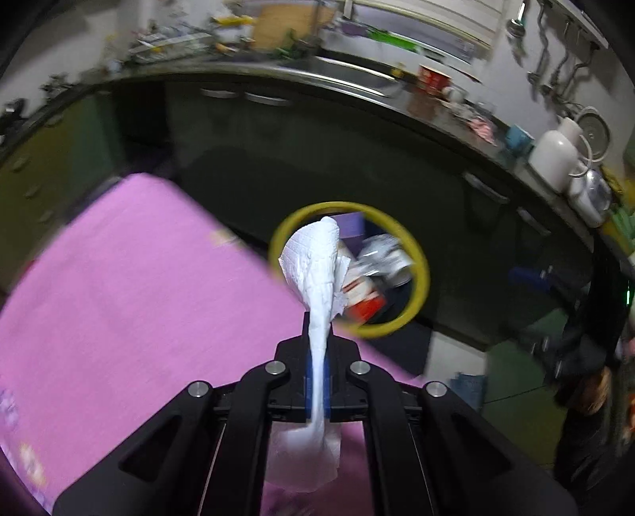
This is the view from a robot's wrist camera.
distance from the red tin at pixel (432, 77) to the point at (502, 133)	35.1 cm.
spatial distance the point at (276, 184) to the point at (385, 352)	77.3 cm.
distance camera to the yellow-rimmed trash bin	36.2 cm.
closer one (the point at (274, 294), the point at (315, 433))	The point at (315, 433).
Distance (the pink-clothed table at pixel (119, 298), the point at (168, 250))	8.3 cm.
